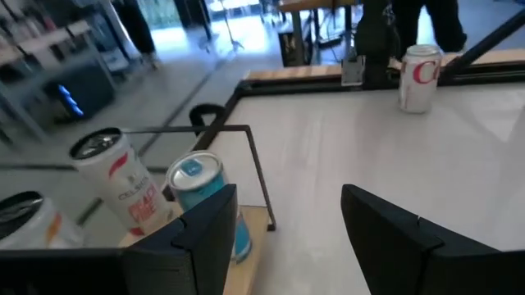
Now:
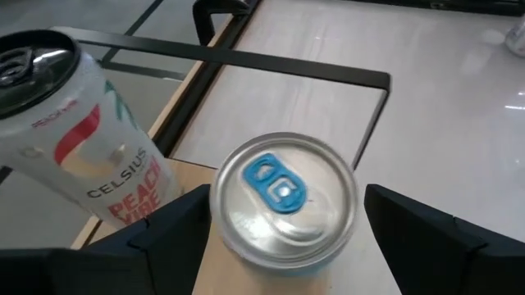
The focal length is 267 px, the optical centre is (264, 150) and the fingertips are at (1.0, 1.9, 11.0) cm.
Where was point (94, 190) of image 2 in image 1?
[122, 194]
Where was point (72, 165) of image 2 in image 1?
[114, 178]
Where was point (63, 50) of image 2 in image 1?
[116, 134]
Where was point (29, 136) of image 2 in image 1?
[98, 164]
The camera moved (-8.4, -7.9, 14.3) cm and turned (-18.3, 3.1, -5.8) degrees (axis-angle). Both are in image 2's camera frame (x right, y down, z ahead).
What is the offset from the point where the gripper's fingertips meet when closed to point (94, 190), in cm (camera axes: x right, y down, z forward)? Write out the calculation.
In image 1: (122, 194)
Lens distortion: small
With the camera's turn undone = (122, 194) rotated by (18.3, -3.1, 5.8) degrees = (102, 92)
Shift in y = 92 - 190 = -98 px
Pixels from centre = 92 - 150 = -58 px
Depth = (focal length * move down - pixels from centre * move ahead) / shift = (267 * (-7.9) - (-58) * 14.3) / (-98) = (-2109.3 - (-829.4)) / (-98) = -1279.9 / (-98) = 13.1 cm
Right of the camera ~ -8.5 cm
Down from the camera ~ 2.0 cm
Offset = (right, down, depth) - fingertips = (-8.5, 2.0, 13.1) - (1.0, 1.9, 11.0) = (-9.5, 0.1, 2.1) cm
If I closed now, would that point be between the fingertips? no
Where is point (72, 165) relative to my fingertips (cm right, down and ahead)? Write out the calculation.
In image 1: (114, 178)
Lens distortion: small
With the camera's turn undone = (114, 178) rotated by (18.3, -3.1, 5.8) degrees = (92, 74)
Shift in y = 74 - 165 = -91 px
Pixels from centre = 74 - 150 = -76 px
Depth = (focal length * move down - pixels from centre * move ahead) / shift = (267 * (-7.9) - (-76) * 14.3) / (-91) = (-2109.3 - (-1086.8)) / (-91) = -1022.5 / (-91) = 11.2 cm
Right of the camera = (x - centre x) * depth / focal length = (72 - 264) * 11.2 / 267 = -8.1 cm
Down from the camera = (y - centre y) * depth / focal length = (165 - 150) * 11.2 / 267 = 0.6 cm
Offset = (right, down, depth) - fingertips = (-8.1, 0.6, 11.2) - (1.0, 1.9, 11.0) = (-9.1, -1.3, 0.2) cm
If I closed now, would that point be between the fingertips? no
